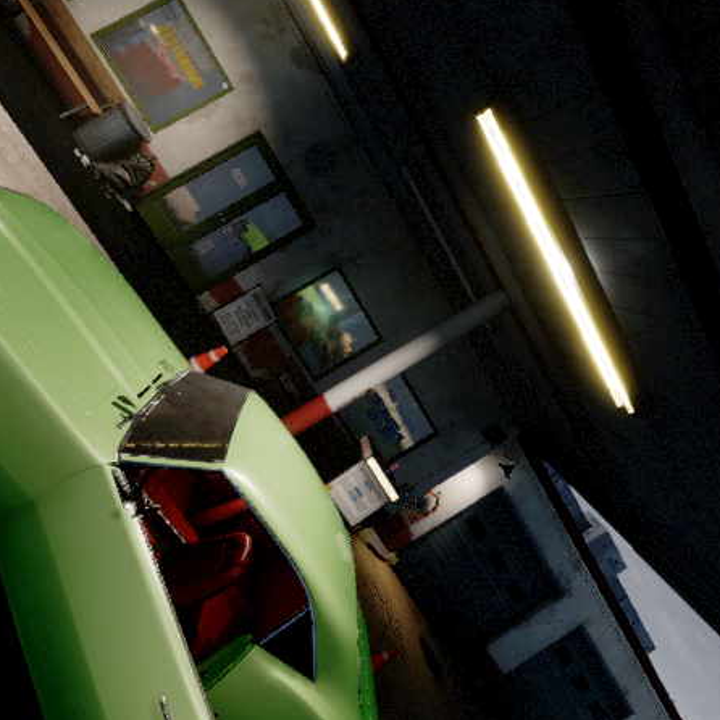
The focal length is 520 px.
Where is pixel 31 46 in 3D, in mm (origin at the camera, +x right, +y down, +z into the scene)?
(-5241, -5074, 8420)

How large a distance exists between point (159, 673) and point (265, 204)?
809 centimetres

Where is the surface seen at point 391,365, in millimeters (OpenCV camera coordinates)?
(400, 47, 6208)

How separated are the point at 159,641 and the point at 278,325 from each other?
24.7 ft

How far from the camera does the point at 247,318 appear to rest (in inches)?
370

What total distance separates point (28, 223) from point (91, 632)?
247 cm

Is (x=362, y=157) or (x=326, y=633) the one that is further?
(x=362, y=157)

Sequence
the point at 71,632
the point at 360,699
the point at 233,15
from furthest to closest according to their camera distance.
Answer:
1. the point at 233,15
2. the point at 360,699
3. the point at 71,632

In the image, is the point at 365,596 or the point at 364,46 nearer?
the point at 364,46

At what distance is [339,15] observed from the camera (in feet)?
22.3

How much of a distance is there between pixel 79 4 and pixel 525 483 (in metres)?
12.7

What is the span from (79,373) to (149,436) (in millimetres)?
512

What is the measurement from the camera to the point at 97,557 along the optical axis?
2.70 metres

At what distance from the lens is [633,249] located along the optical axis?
3.30 metres

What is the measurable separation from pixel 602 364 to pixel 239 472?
10.7ft

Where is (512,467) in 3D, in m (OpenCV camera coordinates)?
(3.42, 2.35, 11.43)

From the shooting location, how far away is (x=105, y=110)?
8731 millimetres

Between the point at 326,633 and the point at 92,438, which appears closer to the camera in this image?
the point at 92,438

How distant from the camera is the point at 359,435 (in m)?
10.6

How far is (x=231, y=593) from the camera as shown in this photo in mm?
4116

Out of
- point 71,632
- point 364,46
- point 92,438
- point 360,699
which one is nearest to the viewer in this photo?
point 71,632

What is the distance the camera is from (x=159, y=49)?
28.2 ft

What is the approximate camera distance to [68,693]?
2.60 meters
